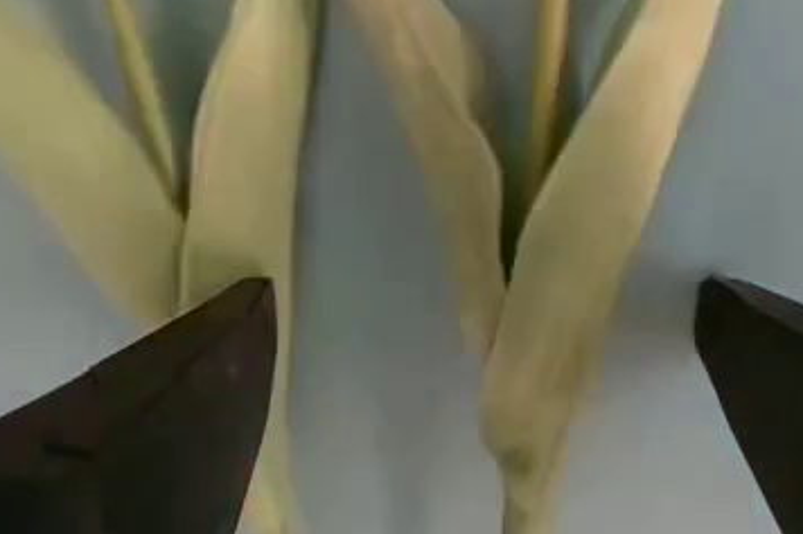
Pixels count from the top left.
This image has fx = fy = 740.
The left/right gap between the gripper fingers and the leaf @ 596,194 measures 11 mm to the right.
